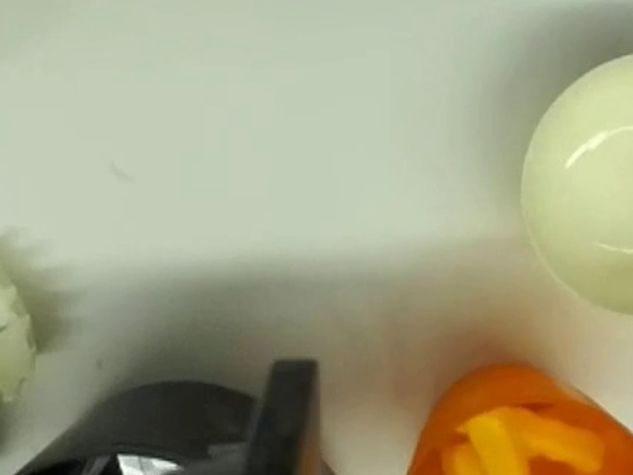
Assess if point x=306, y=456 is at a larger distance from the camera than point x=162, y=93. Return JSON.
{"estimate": false}
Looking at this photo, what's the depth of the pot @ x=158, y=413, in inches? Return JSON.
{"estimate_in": 12.8}
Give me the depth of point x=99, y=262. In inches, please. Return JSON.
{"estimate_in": 14.6}
